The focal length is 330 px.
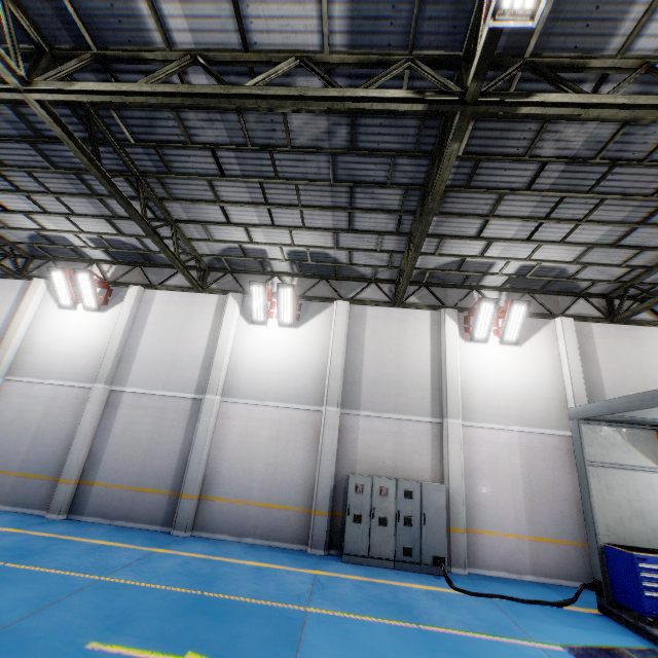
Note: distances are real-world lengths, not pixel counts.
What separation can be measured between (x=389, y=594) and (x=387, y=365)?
6.28 m

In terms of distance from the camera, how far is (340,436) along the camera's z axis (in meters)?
10.7

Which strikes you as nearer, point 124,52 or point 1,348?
point 124,52

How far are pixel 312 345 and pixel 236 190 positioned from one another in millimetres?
5551

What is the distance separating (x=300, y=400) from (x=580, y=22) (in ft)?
34.5

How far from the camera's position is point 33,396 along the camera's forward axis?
11.6m

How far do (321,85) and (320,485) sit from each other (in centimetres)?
1008

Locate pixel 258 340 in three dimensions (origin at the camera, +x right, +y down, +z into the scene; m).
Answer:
(-2.57, 0.43, 11.98)

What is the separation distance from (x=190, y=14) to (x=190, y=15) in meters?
0.01

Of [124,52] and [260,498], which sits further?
[260,498]

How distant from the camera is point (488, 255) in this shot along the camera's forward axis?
34.9 ft

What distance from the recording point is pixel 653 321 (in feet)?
37.9

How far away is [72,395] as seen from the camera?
11547mm

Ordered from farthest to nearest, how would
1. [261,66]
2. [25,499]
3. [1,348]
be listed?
[1,348], [25,499], [261,66]

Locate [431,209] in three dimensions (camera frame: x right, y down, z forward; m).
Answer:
(2.29, -2.68, 7.37)

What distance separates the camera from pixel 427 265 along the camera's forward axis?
1155 cm

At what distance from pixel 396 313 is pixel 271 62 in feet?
27.3

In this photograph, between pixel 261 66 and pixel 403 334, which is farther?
pixel 403 334

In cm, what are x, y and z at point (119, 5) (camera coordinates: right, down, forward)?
(-345, -533, 542)

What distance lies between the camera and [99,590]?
5.85 meters

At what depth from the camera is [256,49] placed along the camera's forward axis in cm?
581

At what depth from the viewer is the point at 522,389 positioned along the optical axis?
11.0 m

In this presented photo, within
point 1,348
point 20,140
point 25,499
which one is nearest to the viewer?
point 20,140
